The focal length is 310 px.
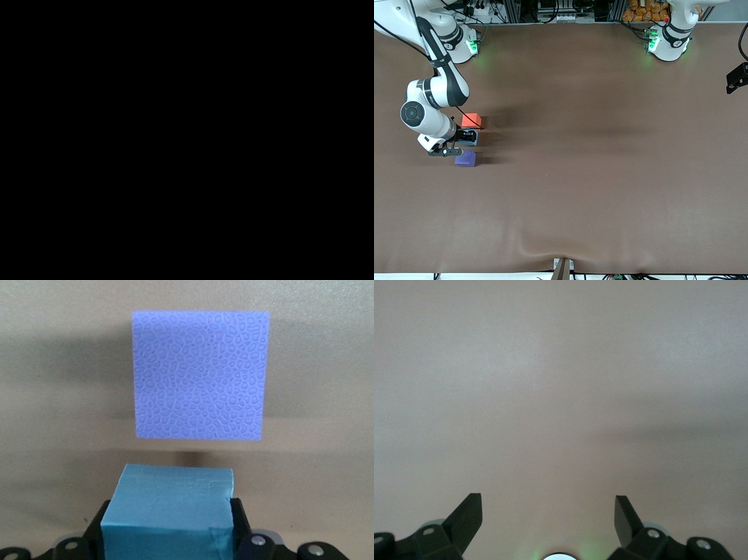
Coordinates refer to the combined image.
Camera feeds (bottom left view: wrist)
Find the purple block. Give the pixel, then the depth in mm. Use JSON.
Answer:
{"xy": [200, 376], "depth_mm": 138}

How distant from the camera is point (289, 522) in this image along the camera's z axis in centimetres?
22.9

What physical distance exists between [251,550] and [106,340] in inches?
5.79

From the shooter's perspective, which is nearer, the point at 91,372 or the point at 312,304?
the point at 312,304

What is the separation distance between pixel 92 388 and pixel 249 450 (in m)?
0.113

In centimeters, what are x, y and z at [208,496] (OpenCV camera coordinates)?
(1.1, 3.8, 15.4)

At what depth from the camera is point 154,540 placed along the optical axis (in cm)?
13.5

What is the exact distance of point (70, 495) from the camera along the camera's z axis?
232mm

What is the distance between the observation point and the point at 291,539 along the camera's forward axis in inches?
9.19

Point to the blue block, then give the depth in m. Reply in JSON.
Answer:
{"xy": [171, 519], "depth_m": 0.139}

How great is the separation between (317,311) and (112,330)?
0.127 meters

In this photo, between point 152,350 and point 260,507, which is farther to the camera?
point 260,507

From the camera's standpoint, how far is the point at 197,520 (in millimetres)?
139

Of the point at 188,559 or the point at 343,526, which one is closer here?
the point at 188,559

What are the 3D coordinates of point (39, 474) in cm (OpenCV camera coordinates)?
(-10.7, 3.9, 22.8)

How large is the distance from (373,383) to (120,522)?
6.80 inches

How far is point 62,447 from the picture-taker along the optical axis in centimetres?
22.0

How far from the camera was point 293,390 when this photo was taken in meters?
0.198

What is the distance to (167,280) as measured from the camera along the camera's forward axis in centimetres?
18.2
